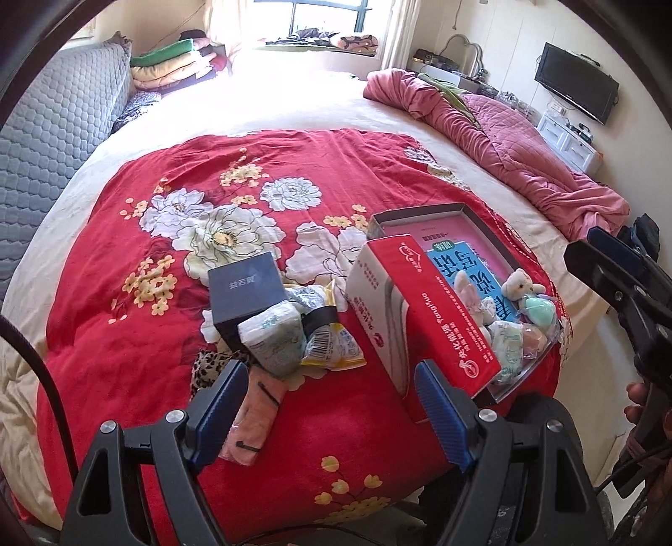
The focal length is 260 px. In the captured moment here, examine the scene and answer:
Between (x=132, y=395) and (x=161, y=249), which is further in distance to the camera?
(x=161, y=249)

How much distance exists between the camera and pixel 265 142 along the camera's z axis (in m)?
0.51

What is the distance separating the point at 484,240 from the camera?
0.42 m

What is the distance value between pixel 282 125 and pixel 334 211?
427mm

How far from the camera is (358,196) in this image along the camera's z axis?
17.28 inches

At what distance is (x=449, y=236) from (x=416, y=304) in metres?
0.25

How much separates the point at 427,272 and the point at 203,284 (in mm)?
264

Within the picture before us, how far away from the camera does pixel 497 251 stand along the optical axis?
39.7cm

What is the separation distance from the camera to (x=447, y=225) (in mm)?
419

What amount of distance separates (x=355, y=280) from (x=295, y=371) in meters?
0.12

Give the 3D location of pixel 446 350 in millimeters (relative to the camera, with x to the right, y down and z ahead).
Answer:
(93, 46, 195)

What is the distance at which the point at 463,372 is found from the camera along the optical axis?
0.608ft

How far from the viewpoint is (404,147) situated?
606 mm

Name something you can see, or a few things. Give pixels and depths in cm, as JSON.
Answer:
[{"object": "dark blue box", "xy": [245, 290], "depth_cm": 23.4}]

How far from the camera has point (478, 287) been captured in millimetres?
350

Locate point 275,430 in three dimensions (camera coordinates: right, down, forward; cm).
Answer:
(-5.5, 13.0, 21.7)

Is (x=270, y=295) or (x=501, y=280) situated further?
(x=501, y=280)
